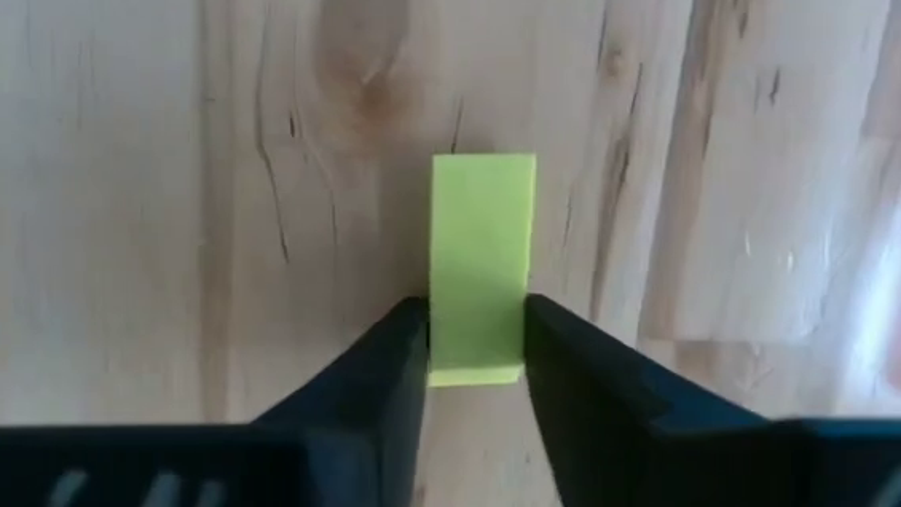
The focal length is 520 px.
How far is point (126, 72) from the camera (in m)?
0.086
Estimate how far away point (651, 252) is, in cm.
10.4
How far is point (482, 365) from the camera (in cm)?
9.4
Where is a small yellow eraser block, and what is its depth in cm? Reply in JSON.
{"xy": [485, 184], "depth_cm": 8.9}
